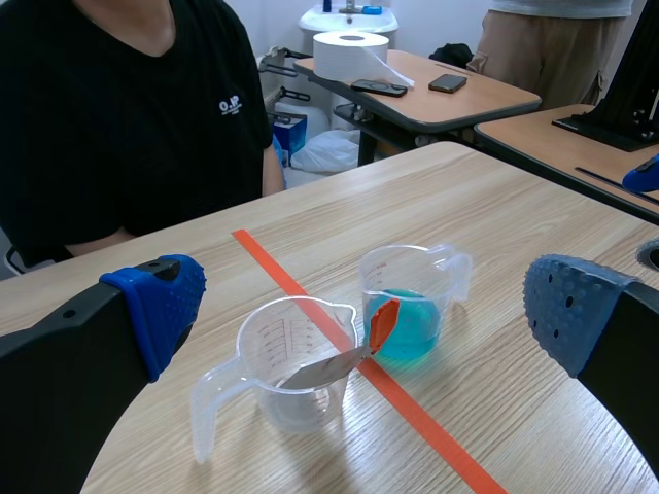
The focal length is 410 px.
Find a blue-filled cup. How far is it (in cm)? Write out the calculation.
Location: (422, 277)
Edge pixels: (415, 246), (415, 357)
Span in the image = 357 - 246 = 111 px
Actual span ≈ 11.1 cm
Depth = focal length · actual span / span in the image = 410 · 11.1 / 111 = 41.0 cm
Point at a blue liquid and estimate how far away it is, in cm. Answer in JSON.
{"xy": [413, 339], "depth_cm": 37.7}
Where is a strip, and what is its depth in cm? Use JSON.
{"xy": [458, 457], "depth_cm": 32.8}
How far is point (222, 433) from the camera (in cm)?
34.0
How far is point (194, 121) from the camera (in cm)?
63.4
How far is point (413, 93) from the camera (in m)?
1.144
